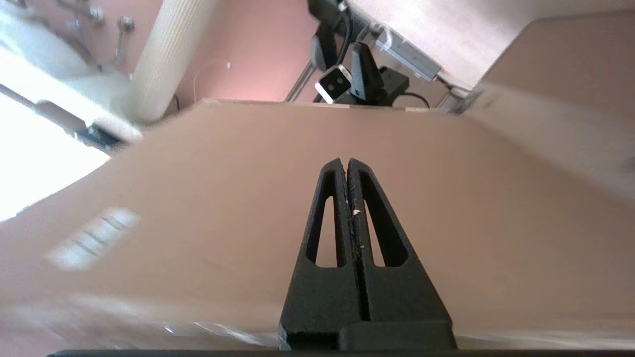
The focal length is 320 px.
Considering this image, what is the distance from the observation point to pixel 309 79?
1553 mm

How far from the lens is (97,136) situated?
3.547 ft

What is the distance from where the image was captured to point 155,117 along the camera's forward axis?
4.467 ft

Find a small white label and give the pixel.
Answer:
[92,239]
